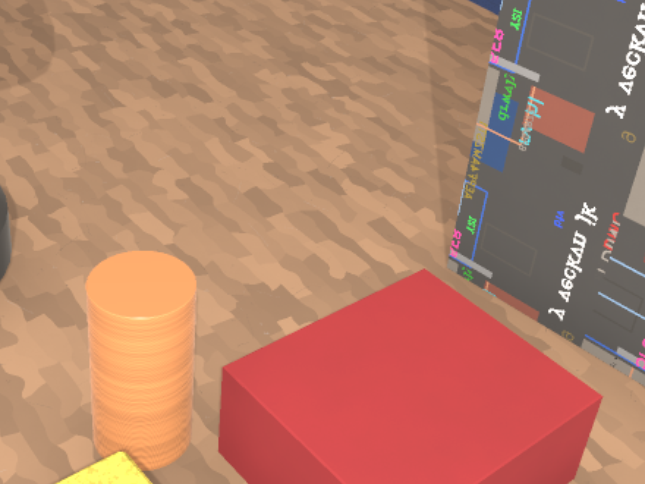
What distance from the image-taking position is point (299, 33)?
82.6 cm

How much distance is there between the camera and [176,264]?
41.2cm

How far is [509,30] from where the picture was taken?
0.483 metres

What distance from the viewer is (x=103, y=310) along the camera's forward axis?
38.5cm

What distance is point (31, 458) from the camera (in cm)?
43.4

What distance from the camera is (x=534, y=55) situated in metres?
0.479

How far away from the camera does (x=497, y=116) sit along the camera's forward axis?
0.508 meters

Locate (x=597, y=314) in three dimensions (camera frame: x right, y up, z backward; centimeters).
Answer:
(14.1, -3.7, -51.3)

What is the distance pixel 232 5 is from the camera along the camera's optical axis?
2.824 feet

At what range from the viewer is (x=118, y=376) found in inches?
15.83

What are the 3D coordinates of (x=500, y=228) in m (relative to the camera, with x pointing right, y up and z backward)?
(0.096, 0.008, -0.536)
